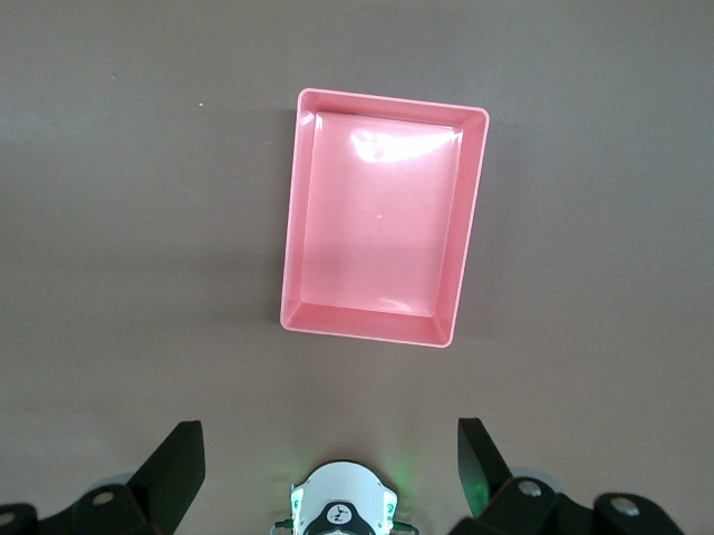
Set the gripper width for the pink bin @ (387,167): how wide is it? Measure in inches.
roughly 9.6 in
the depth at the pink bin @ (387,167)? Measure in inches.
It's 25.5 in away.
